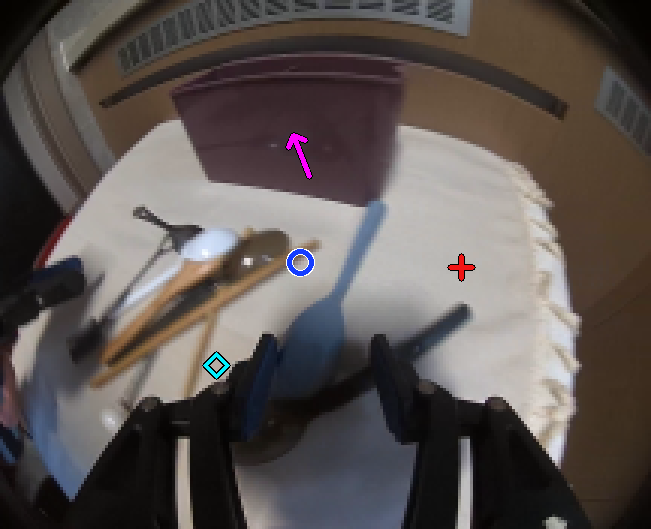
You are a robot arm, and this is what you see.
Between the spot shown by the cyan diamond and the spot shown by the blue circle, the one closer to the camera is the spot shown by the cyan diamond.
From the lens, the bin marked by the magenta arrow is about fifteen centimetres away.
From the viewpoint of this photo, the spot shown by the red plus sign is sixteen centimetres away.
